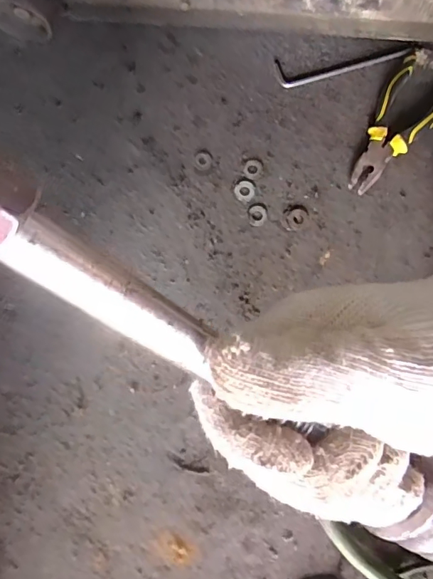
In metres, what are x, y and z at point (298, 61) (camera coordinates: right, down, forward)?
(0.106, -0.294, 0.587)

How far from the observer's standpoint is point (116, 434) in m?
0.524

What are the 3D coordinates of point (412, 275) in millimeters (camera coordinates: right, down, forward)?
(221, -15, 527)

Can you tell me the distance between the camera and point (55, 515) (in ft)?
1.693

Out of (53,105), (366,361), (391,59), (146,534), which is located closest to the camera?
(366,361)

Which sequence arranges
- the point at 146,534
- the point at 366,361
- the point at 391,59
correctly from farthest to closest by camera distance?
the point at 391,59 > the point at 146,534 > the point at 366,361

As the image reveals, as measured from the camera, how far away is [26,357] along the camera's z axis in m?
0.551

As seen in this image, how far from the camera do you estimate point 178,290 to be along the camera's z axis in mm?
554

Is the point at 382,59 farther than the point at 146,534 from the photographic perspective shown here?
Yes

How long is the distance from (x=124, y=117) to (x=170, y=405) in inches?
13.66

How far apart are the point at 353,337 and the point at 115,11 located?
60.8 cm

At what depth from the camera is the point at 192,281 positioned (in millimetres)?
551

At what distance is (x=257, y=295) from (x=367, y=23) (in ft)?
1.203

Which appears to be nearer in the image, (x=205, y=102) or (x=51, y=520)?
(x=51, y=520)

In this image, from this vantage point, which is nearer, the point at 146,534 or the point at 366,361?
the point at 366,361

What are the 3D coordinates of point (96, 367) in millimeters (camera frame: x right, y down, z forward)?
(-125, 80, 545)

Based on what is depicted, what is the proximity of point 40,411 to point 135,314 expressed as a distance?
0.441m

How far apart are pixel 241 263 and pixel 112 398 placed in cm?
19.4

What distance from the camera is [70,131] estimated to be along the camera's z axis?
1.987 ft

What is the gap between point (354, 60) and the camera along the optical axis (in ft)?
1.910

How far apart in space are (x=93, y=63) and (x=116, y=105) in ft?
0.230

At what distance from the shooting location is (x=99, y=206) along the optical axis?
0.580 metres

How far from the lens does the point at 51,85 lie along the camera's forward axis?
61.8 cm
